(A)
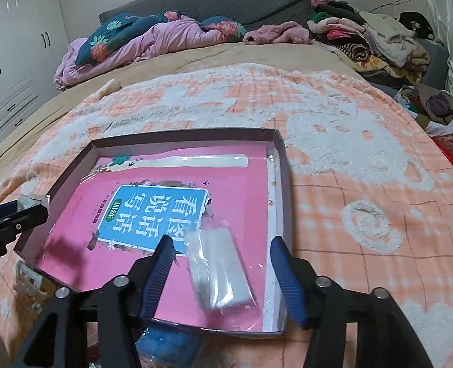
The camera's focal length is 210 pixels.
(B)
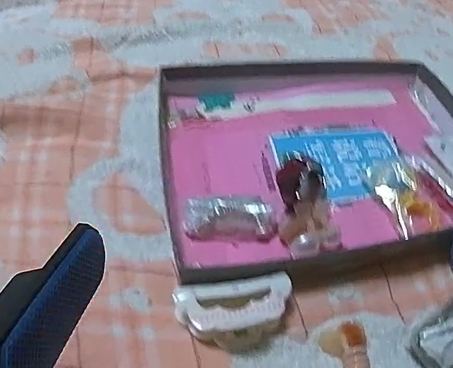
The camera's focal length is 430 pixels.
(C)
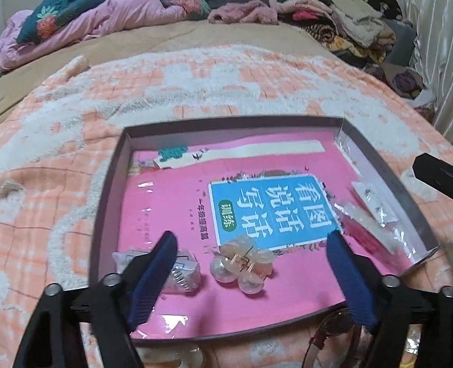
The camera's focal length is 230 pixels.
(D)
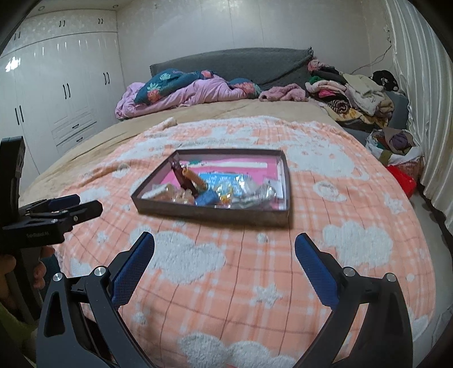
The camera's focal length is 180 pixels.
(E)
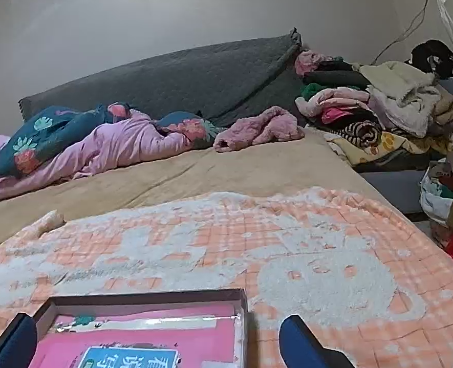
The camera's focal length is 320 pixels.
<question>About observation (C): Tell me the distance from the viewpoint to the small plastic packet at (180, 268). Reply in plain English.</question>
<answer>Somewhere near 6.1 inches.</answer>
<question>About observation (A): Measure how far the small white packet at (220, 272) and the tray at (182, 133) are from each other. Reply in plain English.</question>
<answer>Just about 7.7 inches.</answer>
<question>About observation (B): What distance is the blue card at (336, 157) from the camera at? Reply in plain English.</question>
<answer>I'd say 15.2 inches.</answer>
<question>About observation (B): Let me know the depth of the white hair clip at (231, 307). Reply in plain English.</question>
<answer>Its depth is about 10.6 inches.</answer>
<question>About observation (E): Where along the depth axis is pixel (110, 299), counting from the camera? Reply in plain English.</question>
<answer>Its depth is about 16.1 inches.</answer>
